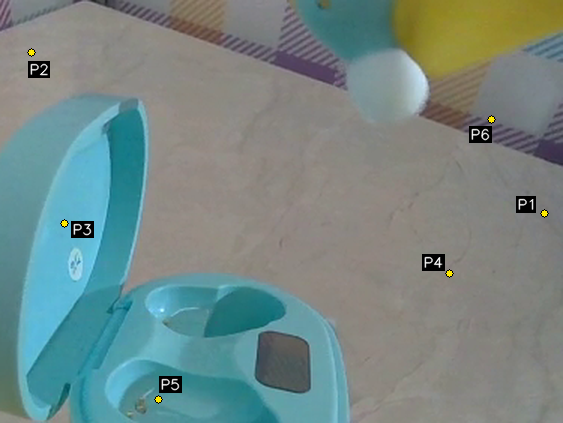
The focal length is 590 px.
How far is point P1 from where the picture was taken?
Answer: 58.7 centimeters
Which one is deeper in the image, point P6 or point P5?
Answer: point P6
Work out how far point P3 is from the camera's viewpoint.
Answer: 9.2 centimeters
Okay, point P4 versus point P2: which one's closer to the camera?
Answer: point P4
